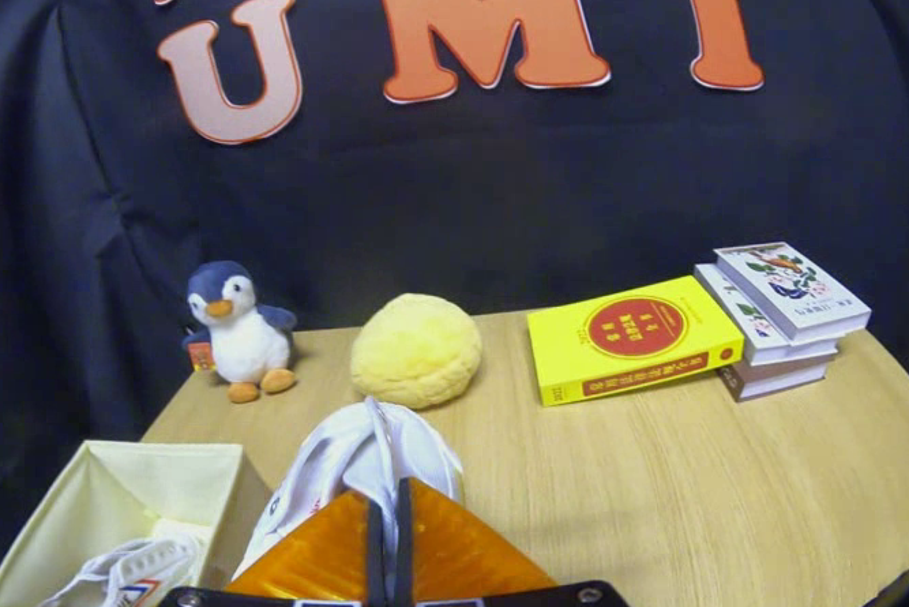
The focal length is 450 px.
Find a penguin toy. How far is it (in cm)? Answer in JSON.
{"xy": [239, 329], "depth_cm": 59.5}
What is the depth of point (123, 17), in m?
0.602
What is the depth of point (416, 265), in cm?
78.1
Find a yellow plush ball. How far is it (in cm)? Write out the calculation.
Location: (417, 349)
Edges: (357, 334), (479, 368)
Size in the image = √((479 − 357)² + (368 − 334)²) = 127 px
Actual size ≈ 15.0 cm
Distance = focal length × actual size / size in the image = 450 × 15.0 / 127 = 53.1 cm
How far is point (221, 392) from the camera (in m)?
0.661
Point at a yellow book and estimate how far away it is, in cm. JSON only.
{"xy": [634, 338], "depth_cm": 47.5}
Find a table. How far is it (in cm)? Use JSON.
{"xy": [728, 501], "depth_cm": 28.6}
